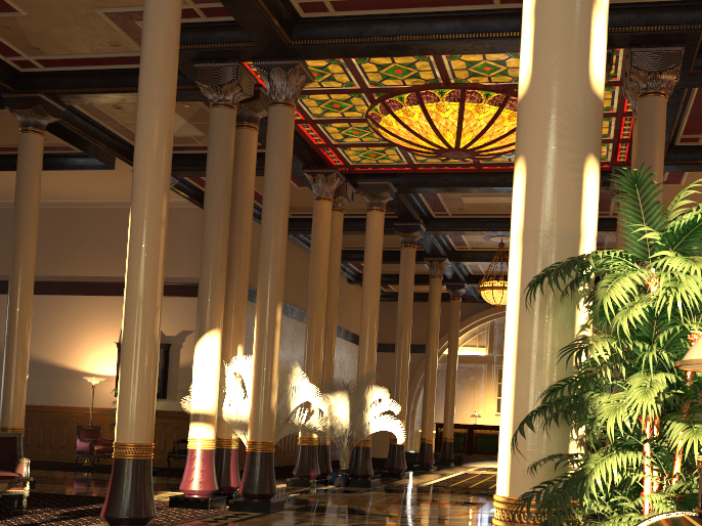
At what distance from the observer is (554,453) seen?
3343mm

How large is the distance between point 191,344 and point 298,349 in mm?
4492

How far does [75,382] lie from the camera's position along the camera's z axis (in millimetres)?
21613

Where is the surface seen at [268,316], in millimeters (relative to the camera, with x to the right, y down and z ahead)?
(-1059, 711, 11743)

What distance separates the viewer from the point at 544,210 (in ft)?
11.6

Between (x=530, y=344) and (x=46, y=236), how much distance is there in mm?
20715

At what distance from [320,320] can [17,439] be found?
688cm

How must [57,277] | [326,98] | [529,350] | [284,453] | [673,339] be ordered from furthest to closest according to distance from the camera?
[284,453] > [57,277] > [326,98] > [529,350] > [673,339]

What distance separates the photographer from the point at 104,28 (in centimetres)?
1247

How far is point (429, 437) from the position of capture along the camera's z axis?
23917 mm

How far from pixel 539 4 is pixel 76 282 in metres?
19.8

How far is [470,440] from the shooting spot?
96.0 ft

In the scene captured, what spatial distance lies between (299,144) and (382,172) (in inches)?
86.2

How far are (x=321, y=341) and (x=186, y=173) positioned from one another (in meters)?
4.32

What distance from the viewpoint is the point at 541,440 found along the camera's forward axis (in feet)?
11.0

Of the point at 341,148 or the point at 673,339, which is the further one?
the point at 341,148

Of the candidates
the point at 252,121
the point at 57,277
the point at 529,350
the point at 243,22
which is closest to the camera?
the point at 529,350

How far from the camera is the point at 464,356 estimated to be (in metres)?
32.7

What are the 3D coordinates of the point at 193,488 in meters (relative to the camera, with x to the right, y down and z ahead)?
(-2.01, 2.93, 11.47)

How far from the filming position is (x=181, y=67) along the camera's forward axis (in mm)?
12735

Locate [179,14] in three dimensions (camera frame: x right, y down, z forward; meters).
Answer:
(-1.64, -2.31, 9.06)

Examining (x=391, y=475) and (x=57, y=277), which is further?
(x=57, y=277)

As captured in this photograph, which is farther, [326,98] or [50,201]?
[50,201]
